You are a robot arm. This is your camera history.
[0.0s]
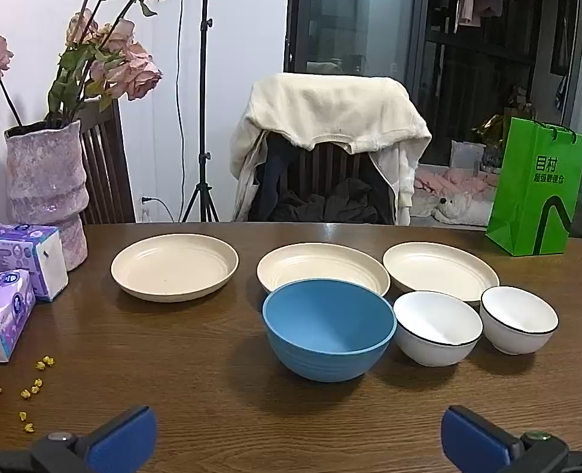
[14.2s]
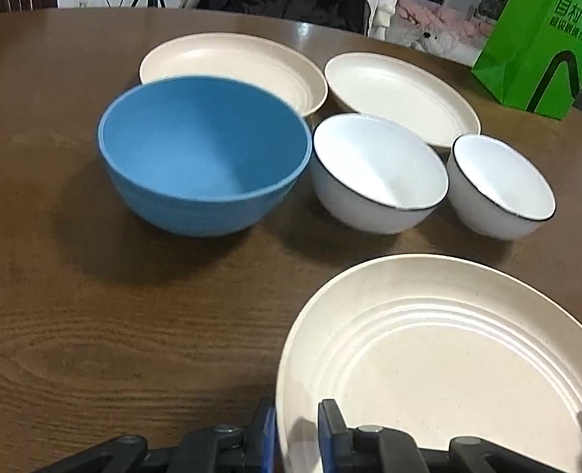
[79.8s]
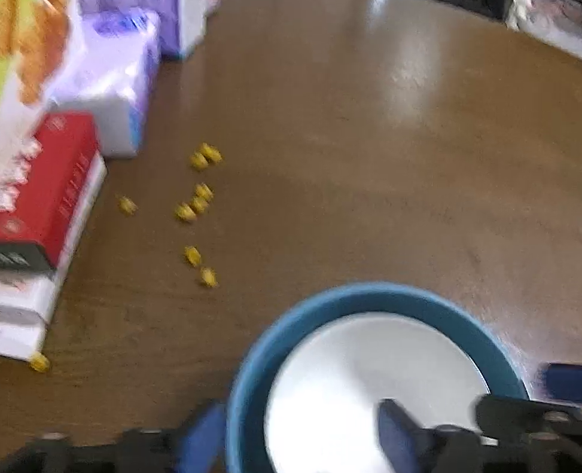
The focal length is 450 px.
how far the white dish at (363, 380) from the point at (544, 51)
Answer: 71.9 centimeters
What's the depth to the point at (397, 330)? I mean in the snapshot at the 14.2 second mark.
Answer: 20.4 centimeters
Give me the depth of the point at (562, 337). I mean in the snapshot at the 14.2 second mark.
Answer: 21.2 centimeters
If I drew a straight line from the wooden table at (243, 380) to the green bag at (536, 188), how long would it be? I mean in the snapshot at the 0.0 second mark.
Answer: 69.2 centimeters
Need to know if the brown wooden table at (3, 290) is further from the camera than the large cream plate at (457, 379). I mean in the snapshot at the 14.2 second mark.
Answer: yes
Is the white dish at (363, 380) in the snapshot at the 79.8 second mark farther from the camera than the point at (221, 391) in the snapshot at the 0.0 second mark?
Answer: no
